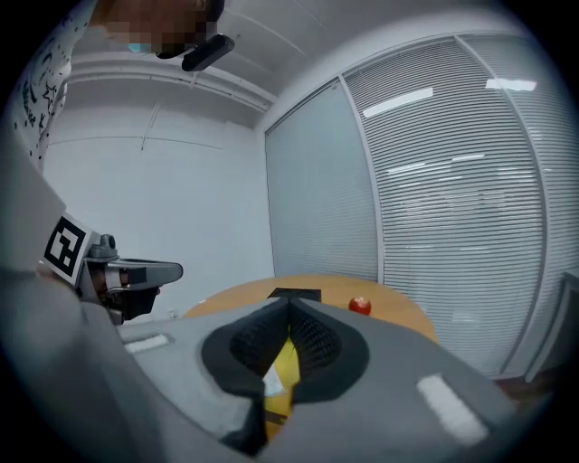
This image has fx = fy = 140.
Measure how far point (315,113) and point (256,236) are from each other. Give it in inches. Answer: 57.3
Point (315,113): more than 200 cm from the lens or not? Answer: No
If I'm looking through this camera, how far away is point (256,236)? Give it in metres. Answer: 1.628
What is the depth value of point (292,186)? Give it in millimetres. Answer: 1263
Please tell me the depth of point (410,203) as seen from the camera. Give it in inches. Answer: 24.2
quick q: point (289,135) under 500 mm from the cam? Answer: No
